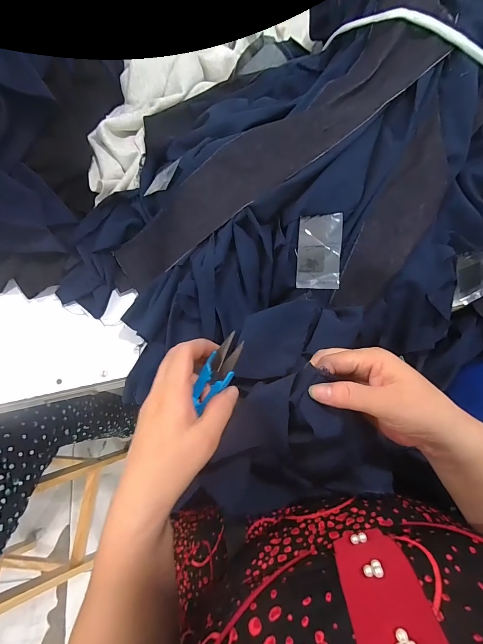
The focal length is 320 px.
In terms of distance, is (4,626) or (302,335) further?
(4,626)

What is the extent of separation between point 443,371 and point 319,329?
29.8 cm

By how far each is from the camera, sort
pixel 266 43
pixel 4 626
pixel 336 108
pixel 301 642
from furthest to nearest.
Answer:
pixel 4 626 → pixel 266 43 → pixel 336 108 → pixel 301 642

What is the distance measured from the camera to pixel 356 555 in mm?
214

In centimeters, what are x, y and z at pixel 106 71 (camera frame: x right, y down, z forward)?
(-24.2, -44.9, 57.6)

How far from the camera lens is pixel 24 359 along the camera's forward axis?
497mm

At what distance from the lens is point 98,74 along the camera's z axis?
565mm

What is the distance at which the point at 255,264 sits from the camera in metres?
0.42

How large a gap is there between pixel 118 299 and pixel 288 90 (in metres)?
0.41

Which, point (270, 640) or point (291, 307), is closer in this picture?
point (270, 640)

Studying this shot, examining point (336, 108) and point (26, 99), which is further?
point (26, 99)

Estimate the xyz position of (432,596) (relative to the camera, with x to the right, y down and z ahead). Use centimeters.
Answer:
(10.7, 15.4, 18.0)

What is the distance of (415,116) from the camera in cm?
37.7

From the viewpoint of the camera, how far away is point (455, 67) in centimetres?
37.8

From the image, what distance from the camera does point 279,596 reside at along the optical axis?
0.20 metres

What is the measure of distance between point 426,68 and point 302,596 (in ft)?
1.73

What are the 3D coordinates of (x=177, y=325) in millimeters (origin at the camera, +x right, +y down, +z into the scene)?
(-90, 5, 453)

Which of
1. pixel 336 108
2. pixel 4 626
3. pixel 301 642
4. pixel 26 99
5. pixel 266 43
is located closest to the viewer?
pixel 301 642

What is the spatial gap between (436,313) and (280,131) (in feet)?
1.10

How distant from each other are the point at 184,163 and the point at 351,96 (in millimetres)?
226

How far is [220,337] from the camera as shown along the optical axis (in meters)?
0.43

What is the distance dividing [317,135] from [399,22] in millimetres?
166

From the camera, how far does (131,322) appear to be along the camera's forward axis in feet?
1.55
